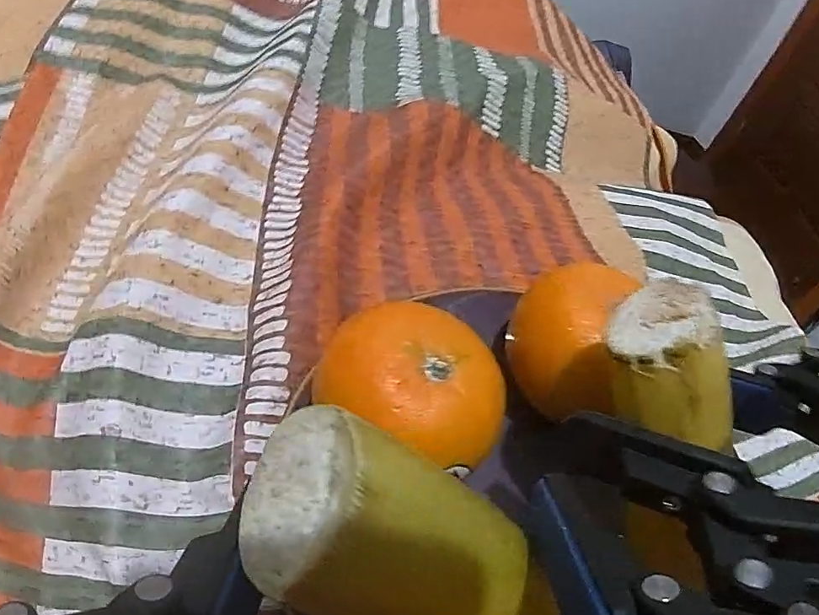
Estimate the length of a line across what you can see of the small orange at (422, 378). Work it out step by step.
Physical span ≈ 5.9 cm
Endpoints: (335, 334), (502, 419)
Span in the image = √((502 - 335)² + (419 - 334)²) = 187 px
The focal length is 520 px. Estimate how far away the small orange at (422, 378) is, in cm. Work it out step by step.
Depth = focal length · physical span / span in the image = 520 · 5.9 / 187 = 16.4 cm
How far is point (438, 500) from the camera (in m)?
0.095
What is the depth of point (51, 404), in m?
0.157
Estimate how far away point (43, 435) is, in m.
0.151
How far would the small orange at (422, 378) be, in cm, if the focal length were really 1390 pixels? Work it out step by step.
Depth = focal length · physical span / span in the image = 1390 · 5.9 / 187 = 43.9 cm
